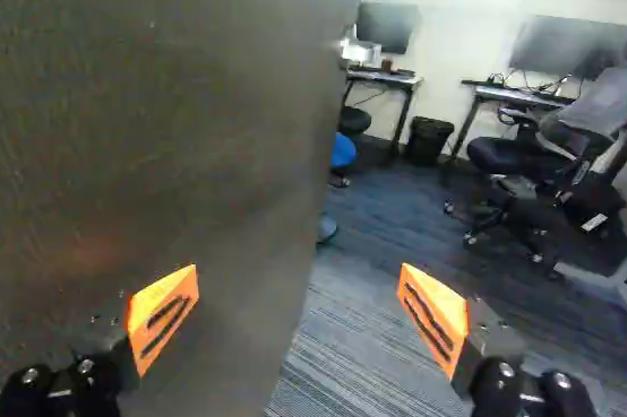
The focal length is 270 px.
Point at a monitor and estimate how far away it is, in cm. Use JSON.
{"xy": [559, 46], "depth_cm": 191.7}
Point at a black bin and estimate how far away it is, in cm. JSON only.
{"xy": [429, 133], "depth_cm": 252.3}
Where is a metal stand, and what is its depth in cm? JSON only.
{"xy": [582, 272], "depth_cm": 141.0}
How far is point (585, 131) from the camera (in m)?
1.171
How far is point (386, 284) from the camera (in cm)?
133.7
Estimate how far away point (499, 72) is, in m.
2.247
